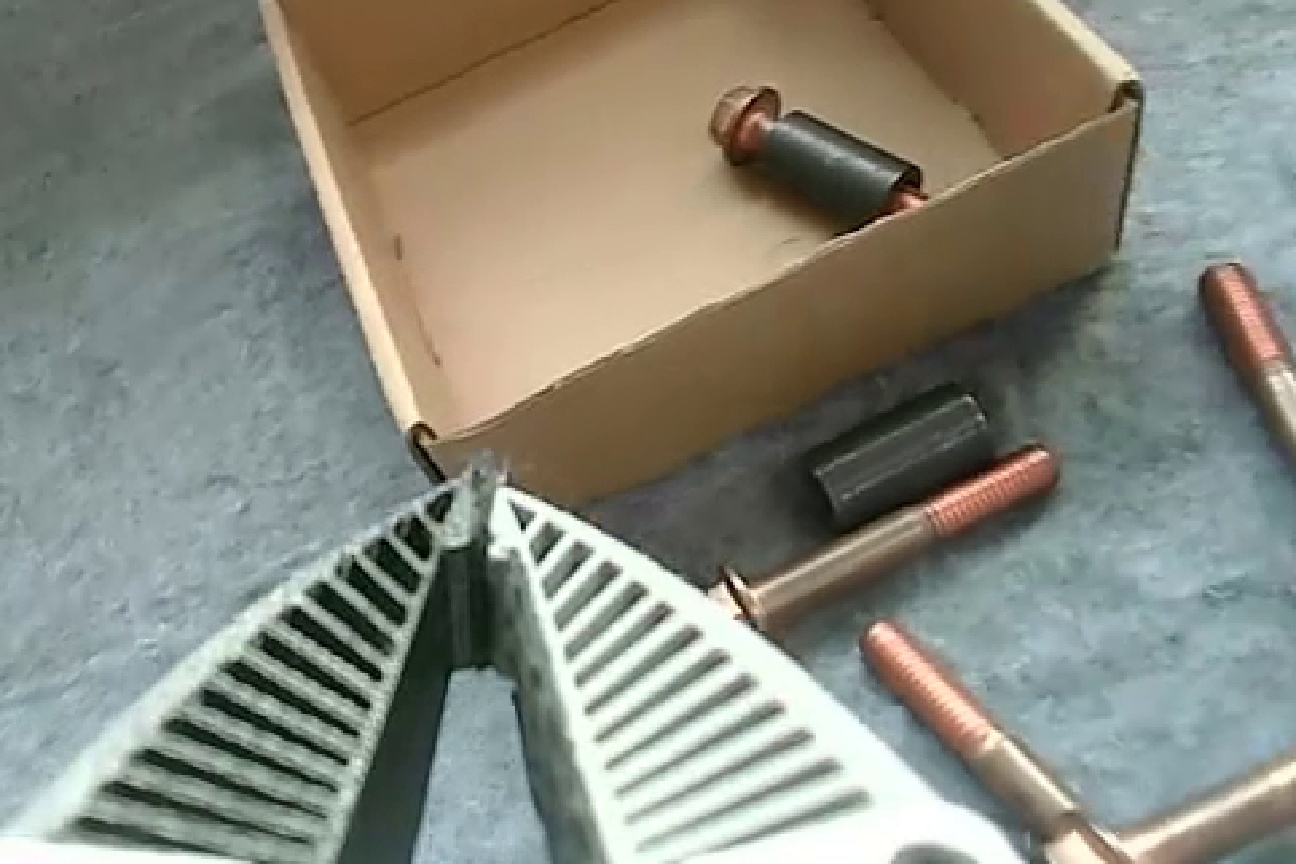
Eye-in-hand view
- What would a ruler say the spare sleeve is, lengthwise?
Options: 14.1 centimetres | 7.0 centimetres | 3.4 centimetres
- 3.4 centimetres
